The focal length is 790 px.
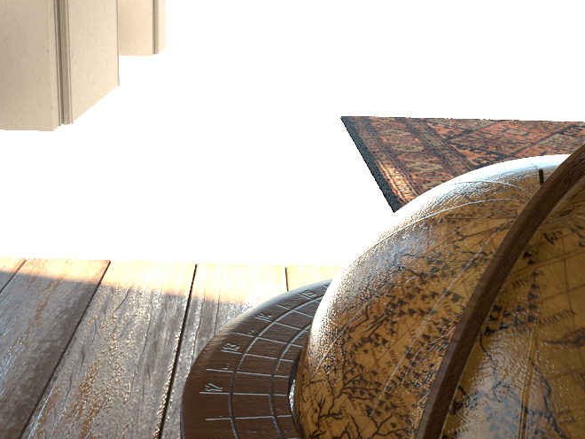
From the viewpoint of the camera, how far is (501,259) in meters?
0.99

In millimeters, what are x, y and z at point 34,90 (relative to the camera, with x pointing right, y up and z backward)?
(-2692, 1339, -8025)

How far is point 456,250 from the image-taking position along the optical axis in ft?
3.59

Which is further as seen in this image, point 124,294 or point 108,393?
point 124,294

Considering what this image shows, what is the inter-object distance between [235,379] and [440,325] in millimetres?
444

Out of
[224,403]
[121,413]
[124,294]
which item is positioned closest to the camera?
[224,403]

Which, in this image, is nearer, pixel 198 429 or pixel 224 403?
pixel 198 429

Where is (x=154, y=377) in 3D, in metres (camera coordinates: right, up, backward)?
(-0.58, -0.67, -3.31)

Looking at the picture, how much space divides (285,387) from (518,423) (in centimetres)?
48

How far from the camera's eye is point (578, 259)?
1010 millimetres

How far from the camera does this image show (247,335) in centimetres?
151

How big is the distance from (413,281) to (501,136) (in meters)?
7.86

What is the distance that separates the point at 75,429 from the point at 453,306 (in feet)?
7.33

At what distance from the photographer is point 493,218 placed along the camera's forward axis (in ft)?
3.64

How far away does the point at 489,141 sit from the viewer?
328 inches

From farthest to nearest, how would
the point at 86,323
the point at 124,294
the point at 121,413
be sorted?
the point at 124,294
the point at 86,323
the point at 121,413

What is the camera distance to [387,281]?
1.14 m

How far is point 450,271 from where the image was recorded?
3.52ft

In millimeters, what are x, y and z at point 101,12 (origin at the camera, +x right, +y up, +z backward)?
(-2497, 2701, -10092)

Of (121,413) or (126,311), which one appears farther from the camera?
(126,311)

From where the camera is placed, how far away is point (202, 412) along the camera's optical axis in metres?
1.24

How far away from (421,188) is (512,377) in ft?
18.0

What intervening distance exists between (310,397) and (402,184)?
5.35m
